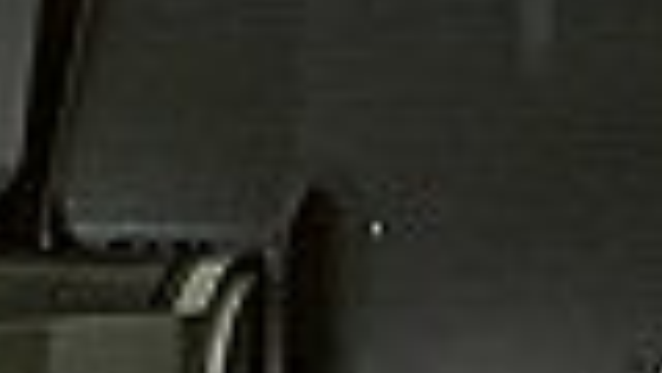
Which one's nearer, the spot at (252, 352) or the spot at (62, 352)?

the spot at (62, 352)

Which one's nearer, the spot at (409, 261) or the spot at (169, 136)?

the spot at (409, 261)

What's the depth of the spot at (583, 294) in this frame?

376 mm

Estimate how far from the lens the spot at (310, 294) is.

402 mm

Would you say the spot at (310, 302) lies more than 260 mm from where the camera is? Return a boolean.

true

